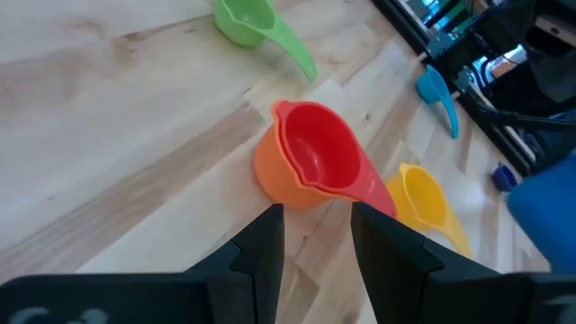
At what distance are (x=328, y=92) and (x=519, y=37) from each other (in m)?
0.384

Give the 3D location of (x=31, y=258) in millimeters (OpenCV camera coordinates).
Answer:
(-128, 46, 142)

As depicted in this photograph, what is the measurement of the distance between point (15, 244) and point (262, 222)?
0.140m

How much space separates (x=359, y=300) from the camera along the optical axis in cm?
25.0

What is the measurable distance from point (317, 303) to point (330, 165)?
0.385 feet

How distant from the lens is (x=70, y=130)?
0.179 m

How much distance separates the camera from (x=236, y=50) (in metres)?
0.308

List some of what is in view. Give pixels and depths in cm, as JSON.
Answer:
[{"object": "red cup", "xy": [314, 155], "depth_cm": 27.8}, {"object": "orange cup", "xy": [269, 171], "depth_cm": 22.9}]

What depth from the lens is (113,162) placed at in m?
0.186

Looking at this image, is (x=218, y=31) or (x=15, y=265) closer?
(x=15, y=265)

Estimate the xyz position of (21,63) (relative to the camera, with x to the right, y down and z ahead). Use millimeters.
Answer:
(-169, -64, 181)

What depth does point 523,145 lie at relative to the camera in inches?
26.38

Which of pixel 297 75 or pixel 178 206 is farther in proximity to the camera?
pixel 297 75

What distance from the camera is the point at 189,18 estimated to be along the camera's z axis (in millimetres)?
289

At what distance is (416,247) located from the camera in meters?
0.070

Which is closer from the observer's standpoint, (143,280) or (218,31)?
(143,280)

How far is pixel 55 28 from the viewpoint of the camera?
0.205m

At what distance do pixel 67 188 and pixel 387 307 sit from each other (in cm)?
17.8
